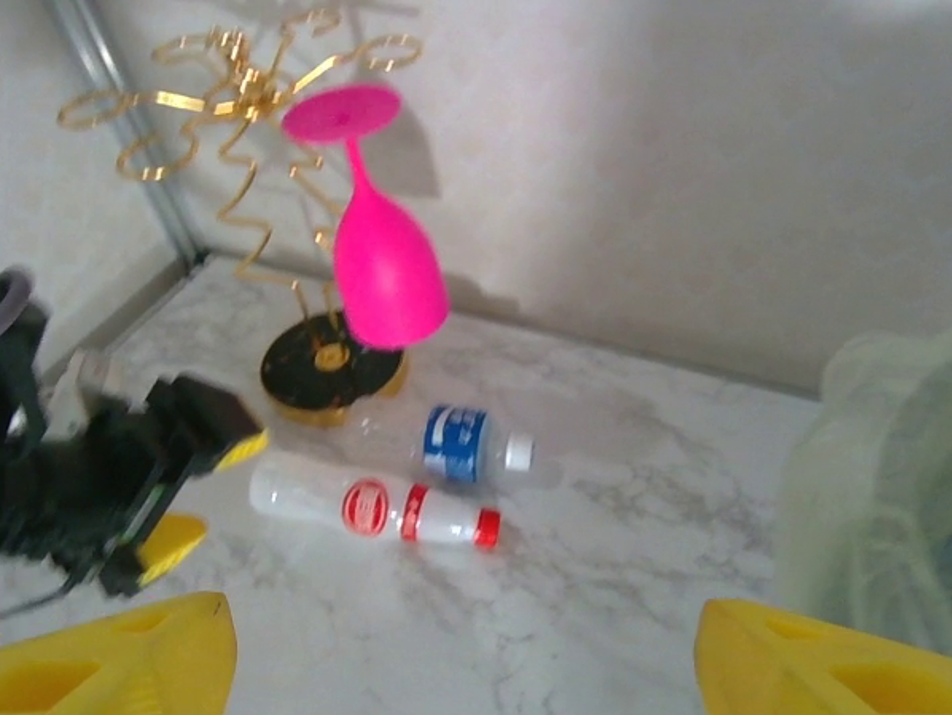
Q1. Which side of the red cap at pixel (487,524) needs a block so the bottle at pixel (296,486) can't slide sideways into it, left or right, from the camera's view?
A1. Left

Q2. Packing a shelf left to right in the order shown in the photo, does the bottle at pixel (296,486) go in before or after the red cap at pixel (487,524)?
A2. Before

